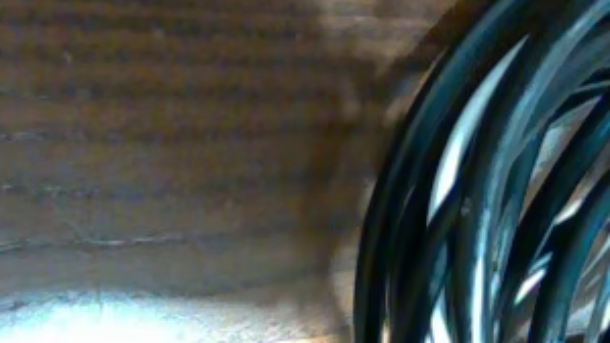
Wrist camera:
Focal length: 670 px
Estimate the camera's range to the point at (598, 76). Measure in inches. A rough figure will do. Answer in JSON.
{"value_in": 4}
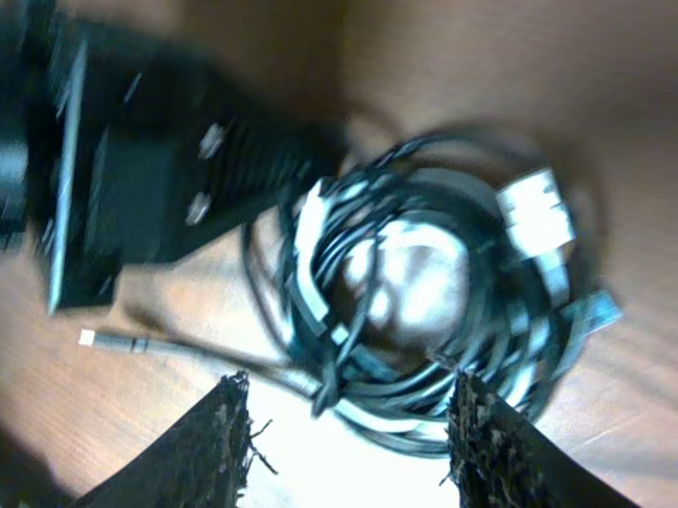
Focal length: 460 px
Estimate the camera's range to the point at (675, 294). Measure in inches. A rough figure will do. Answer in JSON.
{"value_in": 6}
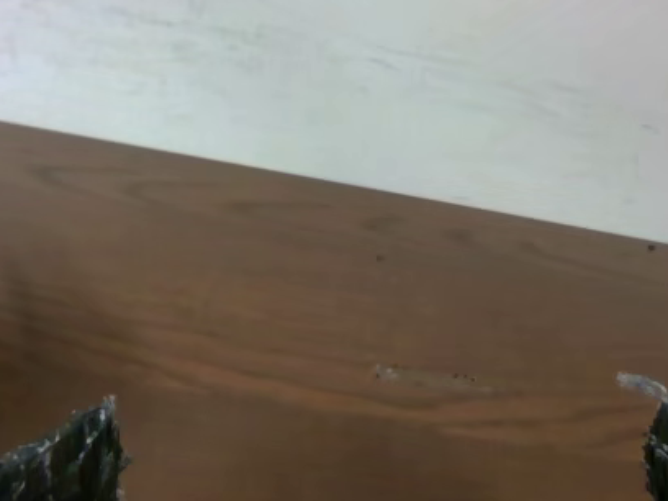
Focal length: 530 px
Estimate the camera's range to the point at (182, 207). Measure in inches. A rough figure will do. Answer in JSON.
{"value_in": 20}
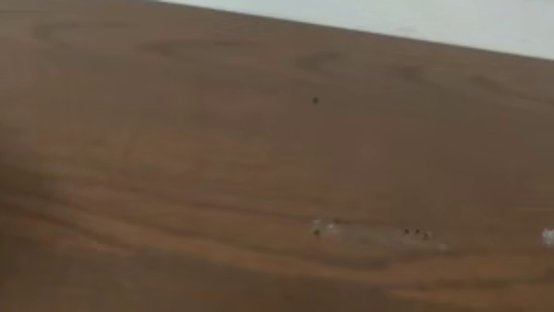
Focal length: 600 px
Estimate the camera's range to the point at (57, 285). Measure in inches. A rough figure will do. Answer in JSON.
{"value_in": 12}
